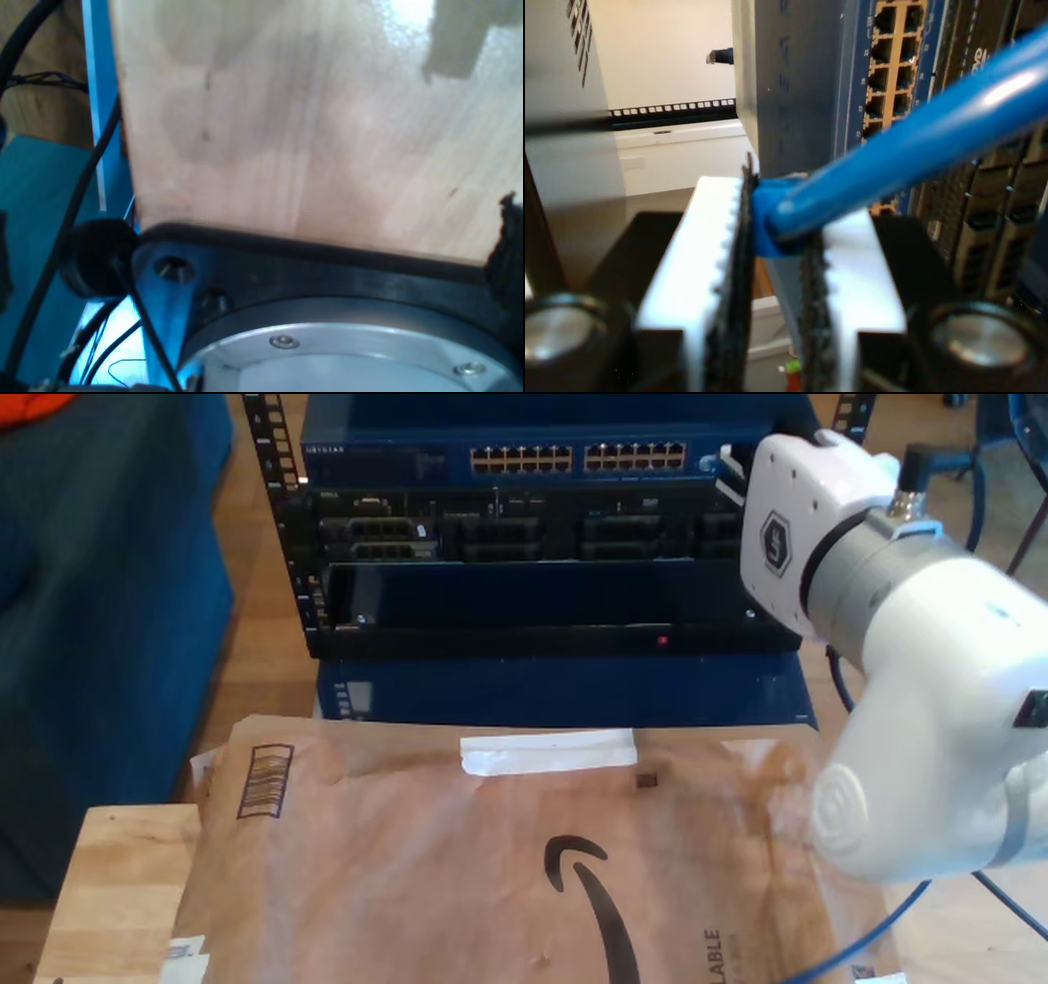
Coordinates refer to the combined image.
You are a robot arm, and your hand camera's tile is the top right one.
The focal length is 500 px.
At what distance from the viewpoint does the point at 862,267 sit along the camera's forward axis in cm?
7.7

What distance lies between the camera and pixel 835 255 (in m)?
0.080
